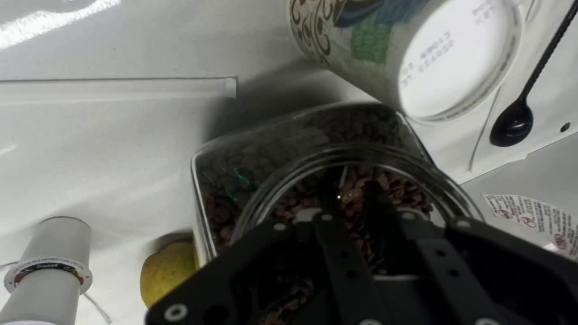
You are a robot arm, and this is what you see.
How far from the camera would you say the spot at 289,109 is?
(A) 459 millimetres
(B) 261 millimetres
(B)
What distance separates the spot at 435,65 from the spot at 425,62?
7 millimetres.
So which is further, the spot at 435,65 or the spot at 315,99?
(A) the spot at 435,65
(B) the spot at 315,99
(B)
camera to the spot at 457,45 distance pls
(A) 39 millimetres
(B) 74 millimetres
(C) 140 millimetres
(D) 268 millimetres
(C)
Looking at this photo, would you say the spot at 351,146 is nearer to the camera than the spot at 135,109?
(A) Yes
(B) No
(A)
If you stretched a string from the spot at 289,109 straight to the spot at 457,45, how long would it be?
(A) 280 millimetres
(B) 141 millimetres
(B)
